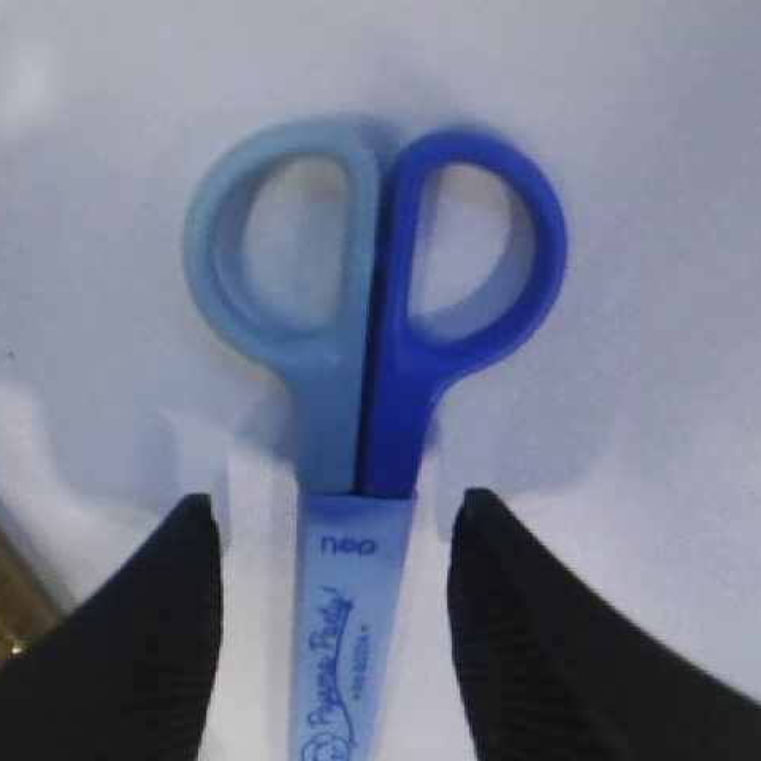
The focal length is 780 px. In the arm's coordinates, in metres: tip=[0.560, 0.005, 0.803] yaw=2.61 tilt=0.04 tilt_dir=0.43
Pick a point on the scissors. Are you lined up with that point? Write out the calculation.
Scissors: pixel (359, 458)
Where the gripper would land: (332, 514)
Gap right in the picture ≈ 0.005 m
Gap up in the picture ≈ 0.010 m
Picture right, in the arm's axes = (cos(yaw), sin(yaw)) = (cos(2.61), sin(2.61)) = (-0.862, 0.507)
Picture up, in the arm's axes = (-sin(yaw), cos(yaw)) = (-0.507, -0.862)
Move = gap right · picture right + gap up · picture up = 0.005 · (-0.862, 0.507) + 0.010 · (-0.507, -0.862) = (-0.009, -0.006) m
Goal = tip + move = (0.560, 0.005) + (-0.009, -0.006) = (0.551, -0.001) m
Distance to move = √((-0.009)² + (-0.006)²) = 0.011 m
Lined up (within 0.02 m)? 0.011 < 0.02, so yes
